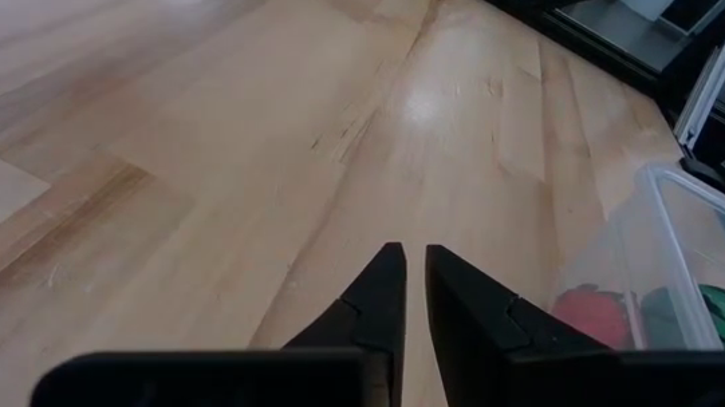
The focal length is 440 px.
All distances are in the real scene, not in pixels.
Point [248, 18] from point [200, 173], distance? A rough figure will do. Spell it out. Fifteen centimetres
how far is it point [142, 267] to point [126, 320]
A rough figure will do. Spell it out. Two centimetres
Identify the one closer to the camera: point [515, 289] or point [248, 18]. Point [515, 289]
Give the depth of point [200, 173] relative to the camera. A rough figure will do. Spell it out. Twenty centimetres
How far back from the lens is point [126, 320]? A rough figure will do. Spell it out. Fourteen centimetres
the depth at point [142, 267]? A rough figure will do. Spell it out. Sixteen centimetres
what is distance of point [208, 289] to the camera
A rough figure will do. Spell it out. Sixteen centimetres
